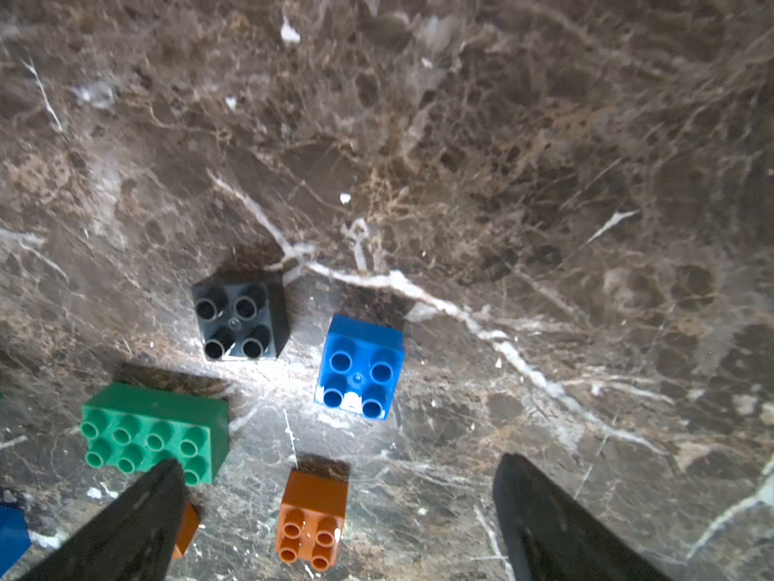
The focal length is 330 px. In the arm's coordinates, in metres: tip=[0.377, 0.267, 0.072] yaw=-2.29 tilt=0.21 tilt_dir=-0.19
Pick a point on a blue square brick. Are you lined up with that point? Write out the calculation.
Blue square brick: pixel (364, 349)
Going straight down, the gripper lands at: (354, 394)
Error right in the image ≈ 0.003 m
Error up in the image ≈ 0.017 m
Image right, in the arm's axes = (cos(yaw), sin(yaw)) = (cos(-2.29), sin(-2.29)) = (-0.659, -0.752)
Image up, in the arm's axes = (-sin(yaw), cos(yaw)) = (0.752, -0.659)
Move = error right × image right + error up × image up = 0.003 × (-0.659, -0.752) + 0.017 × (0.752, -0.659) = (0.011, -0.013) m
Goal = tip + move = (0.377, 0.267) + (0.011, -0.013) = (0.388, 0.254) m
Length of the move = √(0.011² + (-0.013)²) = 0.017 m
Lined up (within 0.02 m)? 0.017 < 0.02, so yes
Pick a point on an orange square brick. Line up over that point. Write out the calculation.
Orange square brick: pixel (312, 513)
Going straight down, the gripper lands at: (354, 394)
Error right in the image ≈ -0.020 m
Error up in the image ≈ -0.067 m
Image right, in the arm's axes = (cos(yaw), sin(yaw)) = (cos(-2.29), sin(-2.29)) = (-0.659, -0.752)
Image up, in the arm's axes = (-sin(yaw), cos(yaw)) = (0.752, -0.659)
Move = error right × image right + error up × image up = -0.020 × (-0.659, -0.752) + (-0.067) × (0.752, -0.659) = (-0.037, 0.059) m
Goal = tip + move = (0.377, 0.267) + (-0.037, 0.059) = (0.340, 0.326) m
Length of the move = √((-0.037)² + 0.059²) = 0.070 m
Already lined up (within 0.02 m)? 0.070 ≥ 0.02, so no
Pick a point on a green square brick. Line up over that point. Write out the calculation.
Green square brick: pixel (141, 426)
Going straight down, the gripper lands at: (354, 394)
Error right in the image ≈ -0.101 m
Error up in the image ≈ -0.027 m
Image right, in the arm's axes = (cos(yaw), sin(yaw)) = (cos(-2.29), sin(-2.29)) = (-0.659, -0.752)
Image up, in the arm's axes = (-sin(yaw), cos(yaw)) = (0.752, -0.659)
Move = error right × image right + error up × image up = -0.101 × (-0.659, -0.752) + (-0.027) × (0.752, -0.659) = (0.046, 0.094) m
Goal = tip + move = (0.377, 0.267) + (0.046, 0.094) = (0.423, 0.361) m
Length of the move = √(0.046² + 0.094²) = 0.105 m
Already lined up (within 0.02 m)? 0.105 ≥ 0.02, so no
